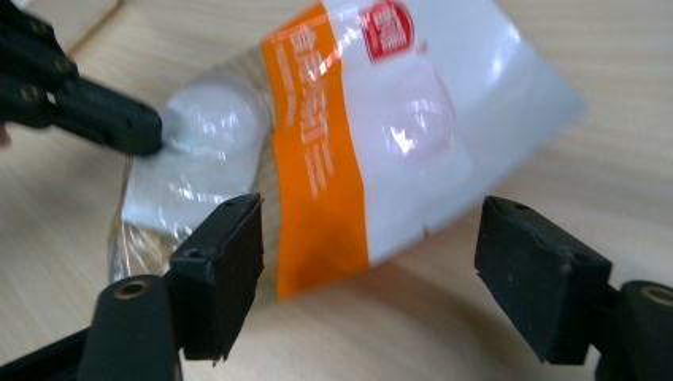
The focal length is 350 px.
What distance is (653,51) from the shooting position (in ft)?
0.451

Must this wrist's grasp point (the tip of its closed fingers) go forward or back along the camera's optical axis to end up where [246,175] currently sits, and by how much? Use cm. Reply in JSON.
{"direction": "forward", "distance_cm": 3.4}

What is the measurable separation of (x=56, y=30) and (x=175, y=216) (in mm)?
321

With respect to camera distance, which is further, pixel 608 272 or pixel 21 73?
pixel 21 73

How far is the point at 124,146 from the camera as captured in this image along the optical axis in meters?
0.160

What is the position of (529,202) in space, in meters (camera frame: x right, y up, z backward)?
(0.071, -0.004, -0.126)

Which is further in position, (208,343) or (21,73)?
(21,73)

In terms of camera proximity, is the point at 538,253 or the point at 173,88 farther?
the point at 173,88

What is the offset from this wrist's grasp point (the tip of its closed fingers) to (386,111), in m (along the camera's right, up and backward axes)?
(0.009, 0.034, -0.010)

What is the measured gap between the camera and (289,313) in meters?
0.137

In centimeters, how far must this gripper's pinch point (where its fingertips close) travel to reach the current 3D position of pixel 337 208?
0.9

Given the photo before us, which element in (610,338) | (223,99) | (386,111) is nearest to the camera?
(610,338)

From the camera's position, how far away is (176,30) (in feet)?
0.962

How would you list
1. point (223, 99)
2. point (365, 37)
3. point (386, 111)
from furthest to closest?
point (223, 99), point (365, 37), point (386, 111)

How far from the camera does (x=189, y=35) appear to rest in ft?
0.921

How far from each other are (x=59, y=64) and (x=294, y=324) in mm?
151

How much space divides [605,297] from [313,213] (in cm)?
8.1

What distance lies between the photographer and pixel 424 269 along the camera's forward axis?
127mm

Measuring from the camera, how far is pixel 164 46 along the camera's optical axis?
11.33 inches

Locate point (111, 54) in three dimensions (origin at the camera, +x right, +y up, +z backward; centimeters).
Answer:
(-20.8, 12.6, -31.8)

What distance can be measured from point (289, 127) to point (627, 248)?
126 millimetres

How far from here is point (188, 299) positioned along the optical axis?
66 mm

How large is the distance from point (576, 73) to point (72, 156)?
319 mm

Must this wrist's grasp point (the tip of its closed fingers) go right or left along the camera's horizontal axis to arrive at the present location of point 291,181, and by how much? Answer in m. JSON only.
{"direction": "left", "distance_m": 0.026}

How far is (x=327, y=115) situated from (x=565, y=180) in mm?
92

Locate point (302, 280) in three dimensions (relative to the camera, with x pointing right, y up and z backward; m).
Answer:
(-0.011, -0.028, -0.109)

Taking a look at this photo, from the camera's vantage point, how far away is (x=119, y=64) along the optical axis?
0.302 metres
